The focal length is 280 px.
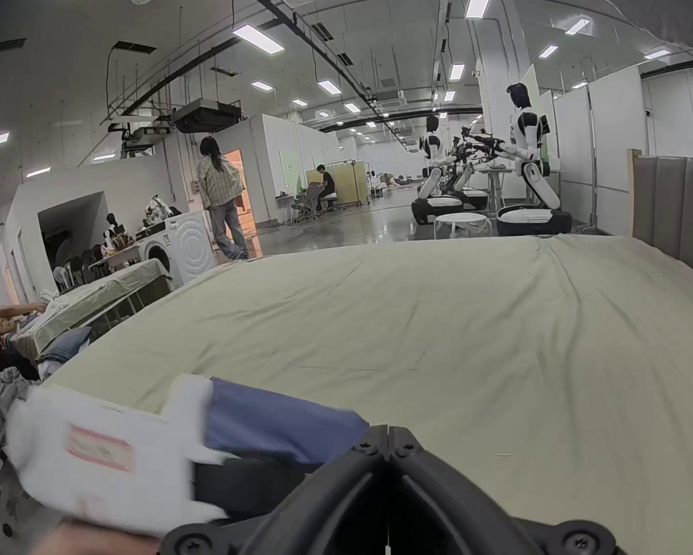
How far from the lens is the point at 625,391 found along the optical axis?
20.3 centimetres

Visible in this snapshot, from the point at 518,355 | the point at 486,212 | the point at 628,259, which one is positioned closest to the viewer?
the point at 518,355

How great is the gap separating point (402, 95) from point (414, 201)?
571.2cm

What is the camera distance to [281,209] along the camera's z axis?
24.141ft

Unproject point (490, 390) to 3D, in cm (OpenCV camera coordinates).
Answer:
(17.0, 13.2, 28.5)

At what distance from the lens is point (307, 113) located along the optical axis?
25.457ft

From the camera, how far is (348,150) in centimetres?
765.2

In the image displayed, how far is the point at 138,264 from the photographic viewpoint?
1813 mm

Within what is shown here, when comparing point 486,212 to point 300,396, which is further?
point 486,212

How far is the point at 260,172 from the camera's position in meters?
7.117

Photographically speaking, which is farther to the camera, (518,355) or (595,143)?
(595,143)

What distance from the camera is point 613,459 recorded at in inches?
5.53

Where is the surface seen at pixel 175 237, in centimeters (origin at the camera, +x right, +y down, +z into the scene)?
(-168.4, -42.4, 247.7)

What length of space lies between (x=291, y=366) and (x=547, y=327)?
0.419 metres

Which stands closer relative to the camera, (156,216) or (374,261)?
(374,261)

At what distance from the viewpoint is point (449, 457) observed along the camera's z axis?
217 mm

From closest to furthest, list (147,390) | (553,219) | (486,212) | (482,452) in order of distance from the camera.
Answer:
(482,452) → (147,390) → (553,219) → (486,212)

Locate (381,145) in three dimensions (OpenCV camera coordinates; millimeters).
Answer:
(867, -3715, 7359)

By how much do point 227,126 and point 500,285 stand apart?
8.421 m

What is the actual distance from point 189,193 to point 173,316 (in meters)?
7.667

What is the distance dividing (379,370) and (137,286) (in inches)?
81.27

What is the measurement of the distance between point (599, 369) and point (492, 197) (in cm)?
488.1

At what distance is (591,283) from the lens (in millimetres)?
466
